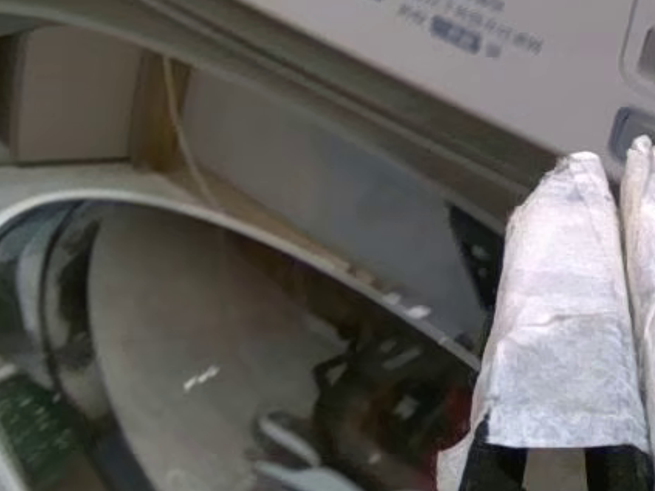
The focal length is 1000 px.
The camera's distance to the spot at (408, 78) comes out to 21.1 centimetres.
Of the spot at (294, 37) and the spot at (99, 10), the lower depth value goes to the spot at (294, 37).
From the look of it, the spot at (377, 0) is 20.3 centimetres from the camera.
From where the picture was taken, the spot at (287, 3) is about 22.1 centimetres away.
